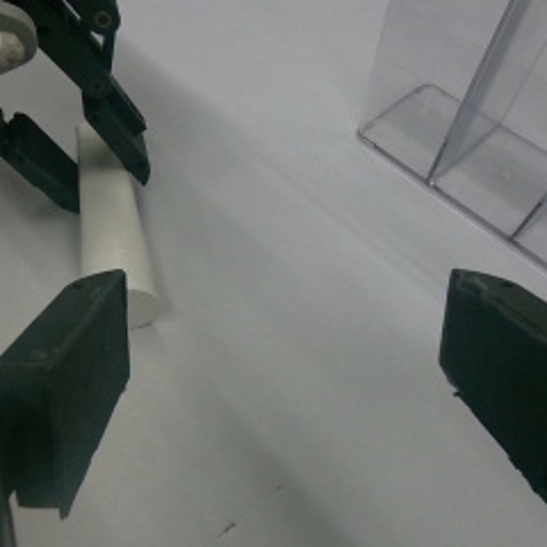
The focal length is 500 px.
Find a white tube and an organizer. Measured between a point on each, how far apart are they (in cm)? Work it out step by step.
White tube: pixel (112, 233), depth ≈ 17.4 cm
Organizer: pixel (545, 108), depth ≈ 15.5 cm
Offset in the image plane ≈ 14.6 cm
Depth offset = 17.4 − 15.5 = 1.9 cm
Total distance = √(offset in the image plane² + depth offset²) = √(14.6² + 1.9²) = 14.7 cm
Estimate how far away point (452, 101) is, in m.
0.180
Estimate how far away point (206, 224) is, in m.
0.204
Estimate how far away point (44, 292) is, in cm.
18.6
